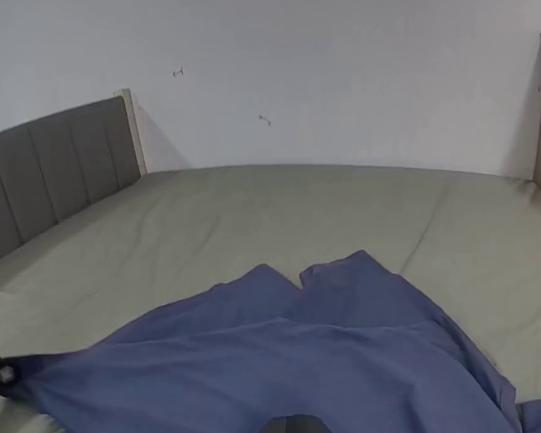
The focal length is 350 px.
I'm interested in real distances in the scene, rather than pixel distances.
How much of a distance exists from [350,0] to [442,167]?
0.615 m

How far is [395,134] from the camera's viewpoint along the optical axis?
1092mm

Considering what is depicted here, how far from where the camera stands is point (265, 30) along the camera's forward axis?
1113 mm

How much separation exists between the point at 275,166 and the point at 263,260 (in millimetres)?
668

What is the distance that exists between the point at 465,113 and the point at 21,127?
1383 millimetres

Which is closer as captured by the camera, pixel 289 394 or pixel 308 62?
pixel 289 394

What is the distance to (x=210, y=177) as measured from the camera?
3.954 feet

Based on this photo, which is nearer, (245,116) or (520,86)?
(520,86)

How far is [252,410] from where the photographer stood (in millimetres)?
323

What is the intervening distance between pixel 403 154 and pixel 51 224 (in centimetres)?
118.3

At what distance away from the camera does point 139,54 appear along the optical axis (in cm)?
130.3

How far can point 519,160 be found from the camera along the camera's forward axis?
3.129 feet

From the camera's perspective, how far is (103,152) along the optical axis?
124.9cm

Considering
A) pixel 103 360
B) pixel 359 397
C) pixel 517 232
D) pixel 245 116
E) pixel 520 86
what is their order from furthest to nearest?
pixel 245 116
pixel 520 86
pixel 517 232
pixel 103 360
pixel 359 397

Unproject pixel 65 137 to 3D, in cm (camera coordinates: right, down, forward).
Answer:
(-70.3, -29.7, 108.4)

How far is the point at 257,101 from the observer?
1.222 m

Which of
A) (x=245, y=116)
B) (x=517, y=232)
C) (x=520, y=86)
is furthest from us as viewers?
(x=245, y=116)

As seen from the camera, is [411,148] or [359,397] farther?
[411,148]

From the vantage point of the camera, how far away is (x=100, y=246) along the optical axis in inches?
30.97

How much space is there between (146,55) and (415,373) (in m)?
1.430

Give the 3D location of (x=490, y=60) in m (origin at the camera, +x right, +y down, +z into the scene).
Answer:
(0.654, -0.507, 0.886)

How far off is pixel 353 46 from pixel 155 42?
756mm

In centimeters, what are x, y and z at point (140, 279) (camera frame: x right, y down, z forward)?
(-24.0, 11.0, 61.1)
